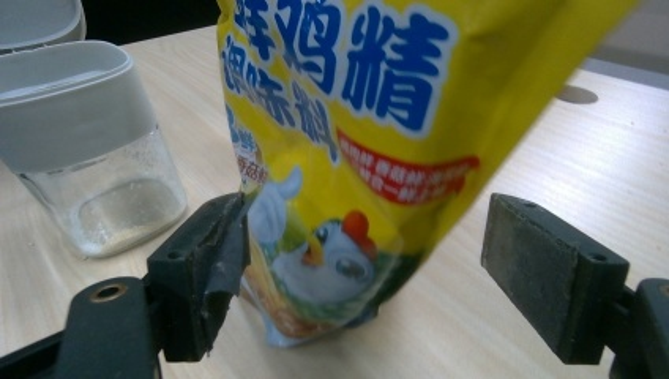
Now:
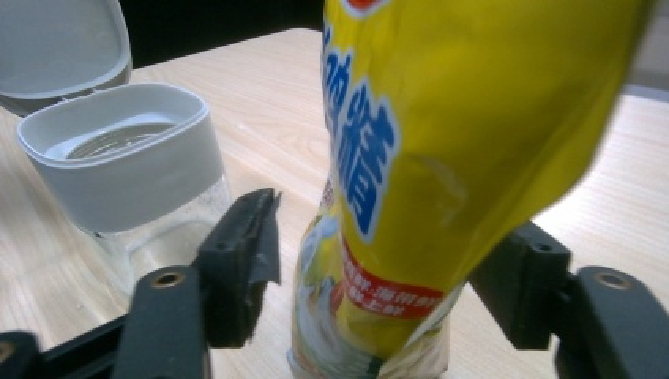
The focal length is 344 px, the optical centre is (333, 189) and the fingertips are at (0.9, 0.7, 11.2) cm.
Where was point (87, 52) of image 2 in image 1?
[39, 10]
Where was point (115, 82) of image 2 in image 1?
[66, 40]
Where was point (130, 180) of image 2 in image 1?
[40, 125]
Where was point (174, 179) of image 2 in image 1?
[90, 128]
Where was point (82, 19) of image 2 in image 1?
out of view
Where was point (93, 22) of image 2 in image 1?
out of view
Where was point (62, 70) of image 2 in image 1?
[15, 25]
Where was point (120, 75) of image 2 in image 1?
[71, 33]
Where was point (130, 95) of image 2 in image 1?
[74, 52]
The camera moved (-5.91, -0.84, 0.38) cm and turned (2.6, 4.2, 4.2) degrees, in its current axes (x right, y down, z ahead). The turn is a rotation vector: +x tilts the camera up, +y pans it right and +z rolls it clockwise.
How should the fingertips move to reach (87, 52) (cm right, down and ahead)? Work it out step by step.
Same point in image 1: (39, 10)
Lens distortion: small
Corrected for the turn = (39, 10) rotated by (-2.6, -4.2, -4.2) degrees = (-13, 41)
Disparity in x = -13 - 87 = -100 px
Pixels from centre = -13 - 333 = -346 px
Depth = (focal length * move right - pixels from centre * move ahead) / disparity = (344 * (-5.91) - (-346) * 0.38) / (-100) = (-2033.04 - (-131.48)) / (-100) = -1901.56 / (-100) = 19.0 cm
Right of the camera: about -13.8 cm
Down from the camera: about -7.6 cm
Offset = (right, down, depth) - fingertips = (-13.8, -7.6, 19.0) - (0.9, 0.7, 11.2) = (-14.7, -8.3, 7.8) cm
Between the fingers? no
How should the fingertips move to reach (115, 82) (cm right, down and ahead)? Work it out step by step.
Same point in image 1: (66, 40)
Lens distortion: small
Corrected for the turn = (66, 40) rotated by (-2.6, -4.2, -4.2) degrees = (18, 71)
Disparity in x = 18 - 115 = -97 px
Pixels from centre = 18 - 333 = -315 px
Depth = (focal length * move right - pixels from centre * move ahead) / disparity = (344 * (-5.91) - (-315) * 0.38) / (-97) = (-2033.04 - (-119.7)) / (-97) = -1913.34 / (-97) = 19.7 cm
Right of the camera = (x - centre x) * depth / focal length = (115 - 333) * 19.7 / 344 = -12.5 cm
Down from the camera = (y - centre y) * depth / focal length = (82 - 189) * 19.7 / 344 = -6.1 cm
Offset = (right, down, depth) - fingertips = (-12.5, -6.1, 19.7) - (0.9, 0.7, 11.2) = (-13.4, -6.8, 8.5) cm
Between the fingers? no
